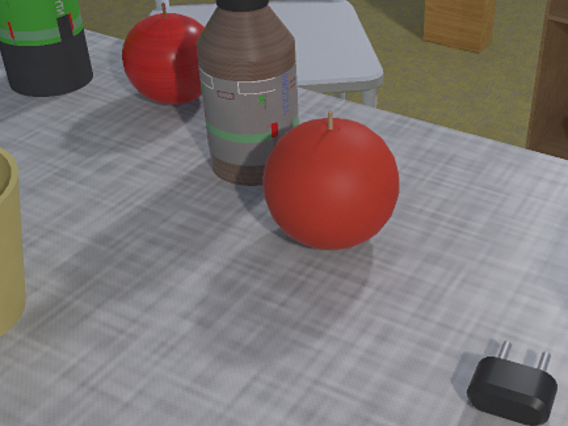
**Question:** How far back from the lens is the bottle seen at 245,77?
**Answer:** 46.9 cm

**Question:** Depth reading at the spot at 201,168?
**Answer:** 53.2 cm

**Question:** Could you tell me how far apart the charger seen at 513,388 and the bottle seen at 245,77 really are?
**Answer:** 23.7 cm

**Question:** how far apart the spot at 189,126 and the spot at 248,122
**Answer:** 10.3 cm

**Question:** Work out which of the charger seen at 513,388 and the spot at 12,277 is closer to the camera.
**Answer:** the charger seen at 513,388

